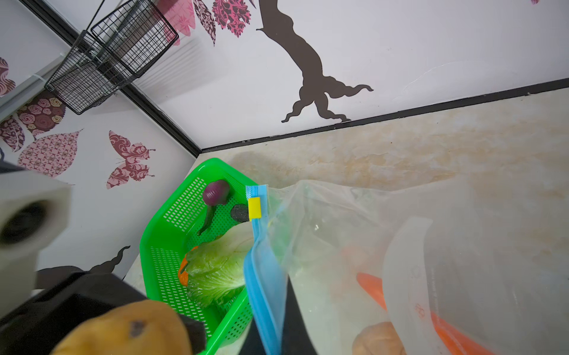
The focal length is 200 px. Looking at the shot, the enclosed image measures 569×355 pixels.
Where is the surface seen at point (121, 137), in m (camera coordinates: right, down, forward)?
(-0.517, -0.097, 0.667)

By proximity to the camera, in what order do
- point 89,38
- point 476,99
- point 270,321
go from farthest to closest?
point 89,38
point 476,99
point 270,321

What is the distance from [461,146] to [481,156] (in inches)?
1.16

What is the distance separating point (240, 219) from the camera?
436mm

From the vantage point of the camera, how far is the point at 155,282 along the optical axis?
0.376 metres

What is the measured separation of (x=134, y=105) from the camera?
0.700 meters

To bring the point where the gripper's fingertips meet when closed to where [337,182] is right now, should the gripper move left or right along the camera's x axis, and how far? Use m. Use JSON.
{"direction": "right", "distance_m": 0.127}

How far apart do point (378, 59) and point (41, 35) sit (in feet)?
2.769

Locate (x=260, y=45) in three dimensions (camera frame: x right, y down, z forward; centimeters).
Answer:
(-3.5, -26.5, 45.6)

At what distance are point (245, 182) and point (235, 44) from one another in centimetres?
31.0

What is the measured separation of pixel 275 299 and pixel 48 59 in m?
0.827

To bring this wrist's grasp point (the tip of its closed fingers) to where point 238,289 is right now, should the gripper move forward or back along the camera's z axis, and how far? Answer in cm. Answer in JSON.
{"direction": "forward", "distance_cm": 23.7}

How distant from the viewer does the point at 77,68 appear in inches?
22.17

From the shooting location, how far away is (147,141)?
2.389 ft

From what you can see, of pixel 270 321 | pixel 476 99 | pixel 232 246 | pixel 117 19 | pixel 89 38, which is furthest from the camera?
pixel 89 38

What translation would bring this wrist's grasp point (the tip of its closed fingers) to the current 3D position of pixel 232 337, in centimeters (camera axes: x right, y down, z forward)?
(-6.1, 17.6, 19.1)

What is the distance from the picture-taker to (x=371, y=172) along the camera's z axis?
1.247ft

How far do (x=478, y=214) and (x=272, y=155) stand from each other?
42.3cm

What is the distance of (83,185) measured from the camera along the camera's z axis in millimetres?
587

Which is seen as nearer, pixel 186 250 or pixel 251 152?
pixel 186 250

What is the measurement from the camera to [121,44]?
1.722 ft

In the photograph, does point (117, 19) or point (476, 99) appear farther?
point (117, 19)

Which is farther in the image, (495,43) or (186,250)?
(186,250)

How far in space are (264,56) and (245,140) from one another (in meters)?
0.301

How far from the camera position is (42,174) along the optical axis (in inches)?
20.62

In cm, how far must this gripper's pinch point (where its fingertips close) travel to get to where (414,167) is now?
35.0

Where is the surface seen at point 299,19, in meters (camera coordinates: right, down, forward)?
(0.047, -0.277, 0.394)
